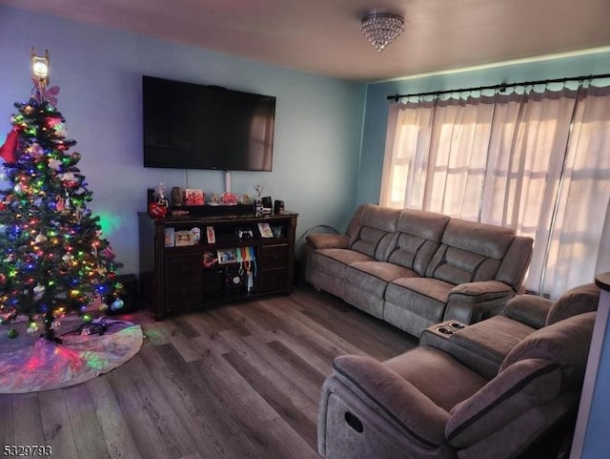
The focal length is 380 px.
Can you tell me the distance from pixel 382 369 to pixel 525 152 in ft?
9.09

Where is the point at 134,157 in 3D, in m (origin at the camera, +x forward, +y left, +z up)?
(3.51, 1.58, 0.66)

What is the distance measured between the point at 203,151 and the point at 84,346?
2.00m

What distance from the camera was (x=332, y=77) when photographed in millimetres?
4633

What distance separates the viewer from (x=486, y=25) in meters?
2.59

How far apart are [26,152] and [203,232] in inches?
60.1

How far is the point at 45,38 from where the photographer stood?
3.01 meters

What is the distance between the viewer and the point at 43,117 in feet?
8.36

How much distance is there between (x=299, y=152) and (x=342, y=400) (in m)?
3.41

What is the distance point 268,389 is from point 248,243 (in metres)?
1.66

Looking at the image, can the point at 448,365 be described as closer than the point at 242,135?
Yes

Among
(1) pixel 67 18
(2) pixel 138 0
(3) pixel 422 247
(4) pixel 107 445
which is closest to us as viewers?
(4) pixel 107 445

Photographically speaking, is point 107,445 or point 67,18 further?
point 67,18

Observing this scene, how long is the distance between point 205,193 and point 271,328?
1583 mm

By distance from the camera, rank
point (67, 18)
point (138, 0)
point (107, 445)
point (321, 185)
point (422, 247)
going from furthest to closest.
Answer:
point (321, 185) → point (422, 247) → point (67, 18) → point (138, 0) → point (107, 445)

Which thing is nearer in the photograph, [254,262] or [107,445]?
[107,445]

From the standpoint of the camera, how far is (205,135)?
373 centimetres

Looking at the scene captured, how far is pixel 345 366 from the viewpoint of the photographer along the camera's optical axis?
5.39ft

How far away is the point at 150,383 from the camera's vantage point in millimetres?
2447

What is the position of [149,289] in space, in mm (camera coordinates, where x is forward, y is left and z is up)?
(3426, 1416, -546)

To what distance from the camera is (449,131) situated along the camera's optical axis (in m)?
4.00

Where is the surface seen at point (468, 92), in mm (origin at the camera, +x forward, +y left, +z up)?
(3846, -1668, 1400)

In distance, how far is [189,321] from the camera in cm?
340
